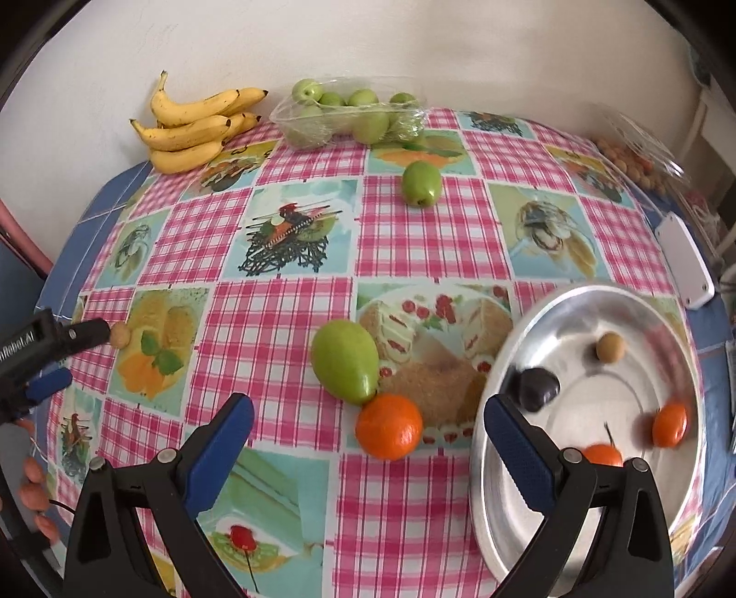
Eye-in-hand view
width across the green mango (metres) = 0.04
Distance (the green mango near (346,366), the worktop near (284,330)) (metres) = 0.07
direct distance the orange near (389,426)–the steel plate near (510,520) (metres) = 0.11
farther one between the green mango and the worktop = worktop
